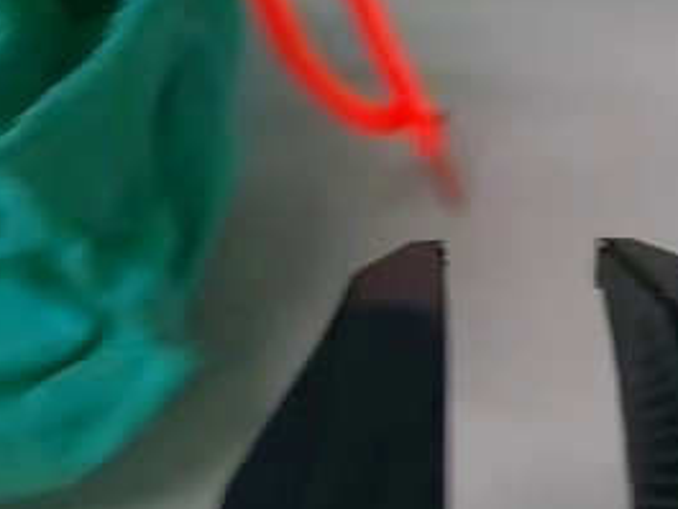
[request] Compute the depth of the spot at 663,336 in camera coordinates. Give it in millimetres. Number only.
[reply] 74
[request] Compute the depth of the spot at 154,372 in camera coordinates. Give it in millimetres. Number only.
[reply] 147
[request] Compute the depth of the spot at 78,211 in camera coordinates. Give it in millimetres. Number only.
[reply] 141
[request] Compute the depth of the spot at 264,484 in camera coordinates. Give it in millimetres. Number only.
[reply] 67
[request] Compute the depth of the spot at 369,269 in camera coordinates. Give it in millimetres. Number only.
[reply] 86
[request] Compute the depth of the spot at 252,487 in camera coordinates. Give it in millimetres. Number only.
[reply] 67
